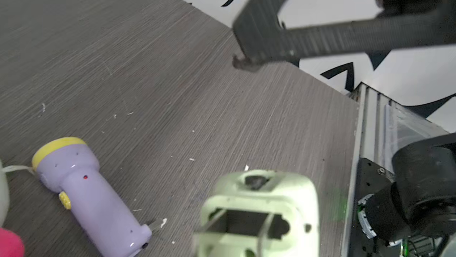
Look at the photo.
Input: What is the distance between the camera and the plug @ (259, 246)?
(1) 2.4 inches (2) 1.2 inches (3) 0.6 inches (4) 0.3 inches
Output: 1
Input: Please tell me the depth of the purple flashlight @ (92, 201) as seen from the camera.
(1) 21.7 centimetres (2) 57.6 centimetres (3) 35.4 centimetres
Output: 1
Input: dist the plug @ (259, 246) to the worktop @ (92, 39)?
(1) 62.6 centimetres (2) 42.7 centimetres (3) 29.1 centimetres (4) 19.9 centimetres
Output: 2
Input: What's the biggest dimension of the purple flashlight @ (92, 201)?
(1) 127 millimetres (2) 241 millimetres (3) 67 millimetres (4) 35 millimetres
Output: 1
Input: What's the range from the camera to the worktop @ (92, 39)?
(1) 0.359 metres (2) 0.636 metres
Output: 1
